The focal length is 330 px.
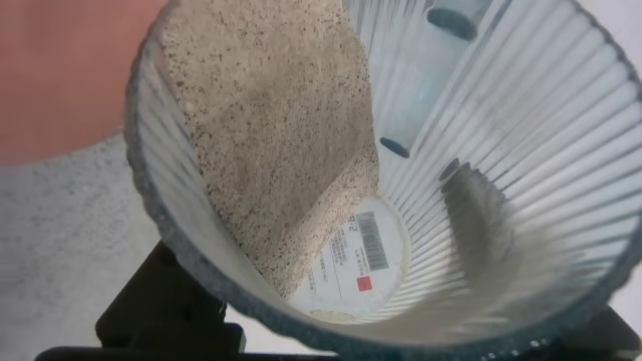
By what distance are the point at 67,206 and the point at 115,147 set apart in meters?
0.044

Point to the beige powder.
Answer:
(271, 130)

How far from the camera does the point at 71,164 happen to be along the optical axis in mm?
176

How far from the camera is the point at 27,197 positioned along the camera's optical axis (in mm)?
164

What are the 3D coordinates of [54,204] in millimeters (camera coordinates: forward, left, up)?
(182, 149, -11)

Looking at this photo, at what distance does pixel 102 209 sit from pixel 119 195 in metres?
0.014

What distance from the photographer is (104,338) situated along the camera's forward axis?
0.064 m

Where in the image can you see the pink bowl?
(60, 69)

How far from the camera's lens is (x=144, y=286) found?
0.073 metres

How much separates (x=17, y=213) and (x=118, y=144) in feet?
0.198

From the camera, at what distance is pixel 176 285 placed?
75 millimetres

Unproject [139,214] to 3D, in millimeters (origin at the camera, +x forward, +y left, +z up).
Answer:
(269, 148, -25)

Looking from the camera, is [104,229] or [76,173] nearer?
[76,173]

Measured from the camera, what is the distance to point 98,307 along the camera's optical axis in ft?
1.010

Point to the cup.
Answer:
(482,150)

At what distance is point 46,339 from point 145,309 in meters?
0.283

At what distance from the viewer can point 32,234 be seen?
182mm

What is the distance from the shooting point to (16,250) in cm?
17.8

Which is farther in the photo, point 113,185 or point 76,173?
point 113,185

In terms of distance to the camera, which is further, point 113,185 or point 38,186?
point 113,185
